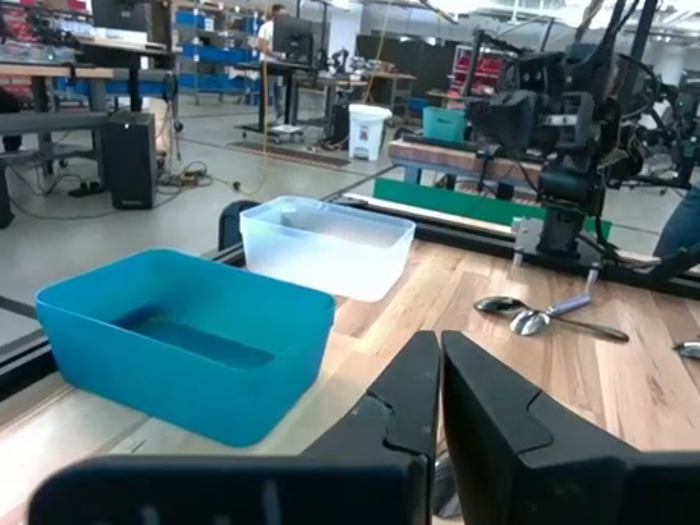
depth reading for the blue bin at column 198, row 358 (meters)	0.302
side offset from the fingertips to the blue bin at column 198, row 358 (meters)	0.132 to the left
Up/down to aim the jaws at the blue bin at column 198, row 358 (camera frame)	down
